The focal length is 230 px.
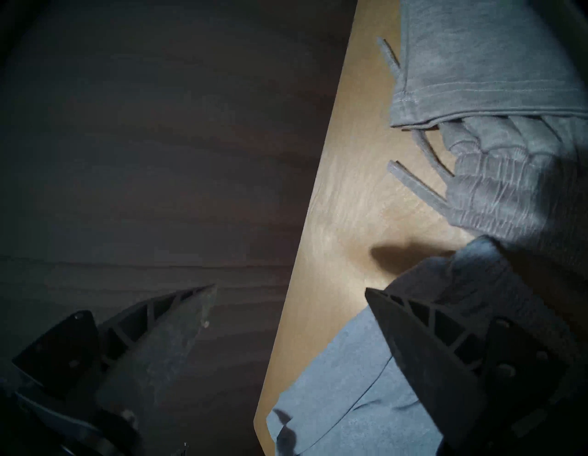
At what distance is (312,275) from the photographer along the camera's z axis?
0.883 feet

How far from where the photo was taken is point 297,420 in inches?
10.27

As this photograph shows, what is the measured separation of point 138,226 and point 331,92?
2.654ft

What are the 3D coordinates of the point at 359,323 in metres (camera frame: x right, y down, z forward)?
(0.059, 0.083, 0.185)

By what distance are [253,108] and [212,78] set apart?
0.487 ft

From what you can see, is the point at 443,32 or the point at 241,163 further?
the point at 241,163

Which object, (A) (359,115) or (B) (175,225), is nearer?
(A) (359,115)

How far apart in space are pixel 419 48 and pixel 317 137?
2.382ft

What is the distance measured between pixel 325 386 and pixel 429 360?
19.0 centimetres

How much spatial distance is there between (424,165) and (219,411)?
62.18 inches

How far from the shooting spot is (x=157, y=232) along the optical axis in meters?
0.700

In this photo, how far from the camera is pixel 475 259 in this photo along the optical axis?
3.87 inches

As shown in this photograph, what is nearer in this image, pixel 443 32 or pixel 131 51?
pixel 443 32

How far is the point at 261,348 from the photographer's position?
3.561 feet

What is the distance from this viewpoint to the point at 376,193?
19.1 cm

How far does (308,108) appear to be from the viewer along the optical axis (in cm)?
76.8

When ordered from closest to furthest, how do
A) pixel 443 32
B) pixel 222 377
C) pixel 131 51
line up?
pixel 443 32 → pixel 131 51 → pixel 222 377

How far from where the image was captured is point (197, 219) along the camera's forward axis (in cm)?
74.3

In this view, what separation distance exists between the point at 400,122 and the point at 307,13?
0.786 m

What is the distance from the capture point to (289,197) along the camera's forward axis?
2.840 feet

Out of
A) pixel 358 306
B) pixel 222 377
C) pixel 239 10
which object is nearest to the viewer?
pixel 358 306

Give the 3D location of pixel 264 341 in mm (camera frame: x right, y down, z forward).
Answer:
(-129, 569, 1076)

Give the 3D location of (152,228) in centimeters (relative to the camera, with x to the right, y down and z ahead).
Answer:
(-44.7, 0.7, 69.1)
